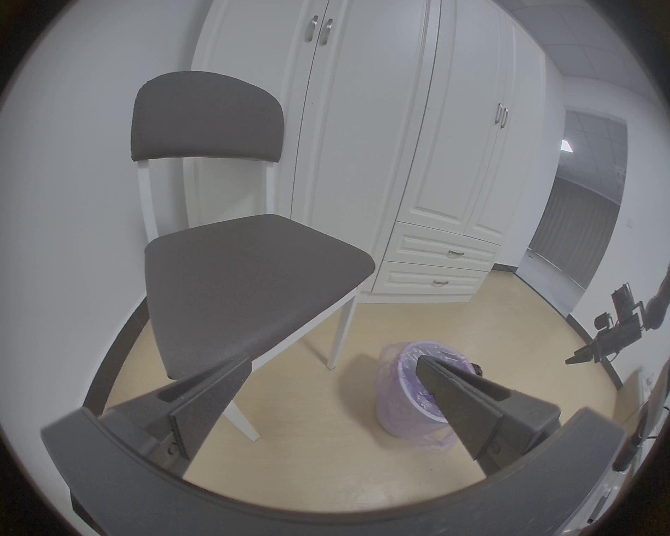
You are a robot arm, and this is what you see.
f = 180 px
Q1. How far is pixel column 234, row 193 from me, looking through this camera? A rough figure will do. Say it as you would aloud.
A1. five hundred forty-nine millimetres

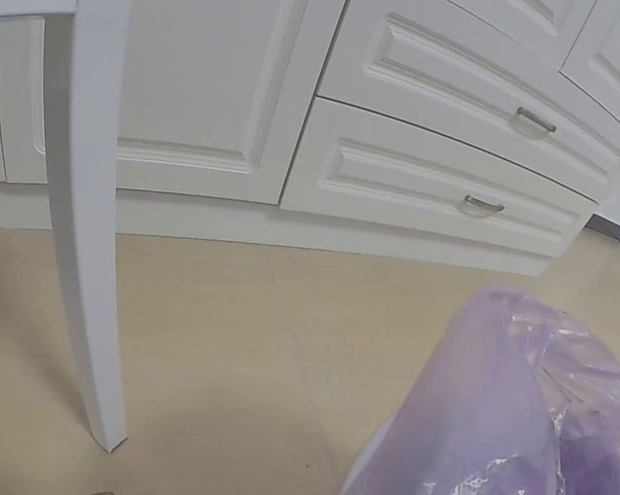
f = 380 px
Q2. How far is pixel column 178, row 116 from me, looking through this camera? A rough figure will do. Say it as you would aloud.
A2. four hundred seventy-one millimetres

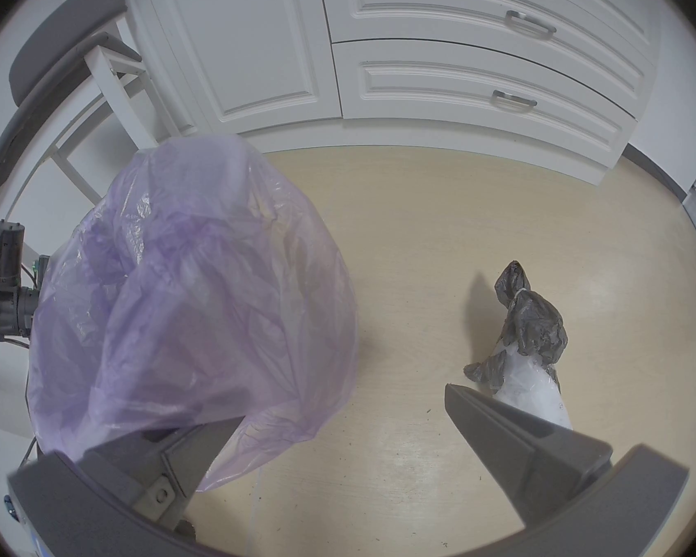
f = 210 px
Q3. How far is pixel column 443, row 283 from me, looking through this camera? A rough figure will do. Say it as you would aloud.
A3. three hundred four millimetres

